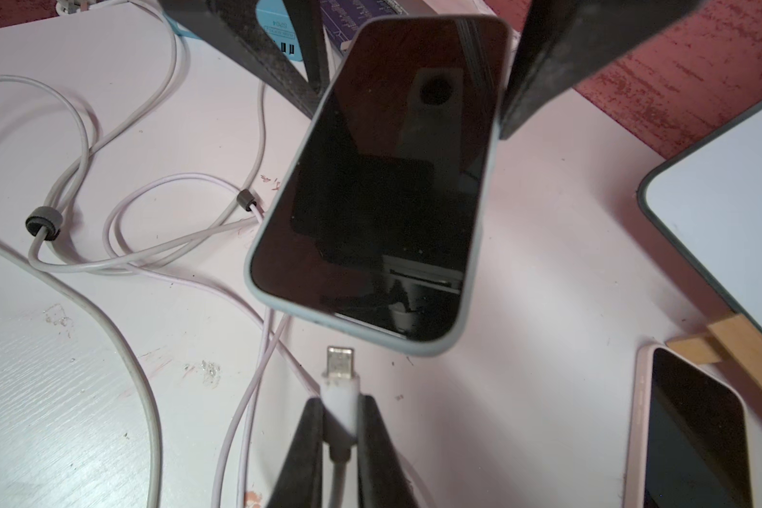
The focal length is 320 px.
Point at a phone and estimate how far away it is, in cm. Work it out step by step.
Pixel: (380, 188)
Endpoints: (306, 135), (485, 196)
Size in the image = √((485 - 306)² + (196 - 135)²) = 189 px
Real size ≈ 7.2 cm
Distance = focal length × real size / size in the image = 320 × 7.2 / 189 = 12.2 cm
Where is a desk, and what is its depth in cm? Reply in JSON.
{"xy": [5, 398], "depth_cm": 19.5}
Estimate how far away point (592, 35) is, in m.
0.064
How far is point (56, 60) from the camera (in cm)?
33.2
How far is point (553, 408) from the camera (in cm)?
23.7
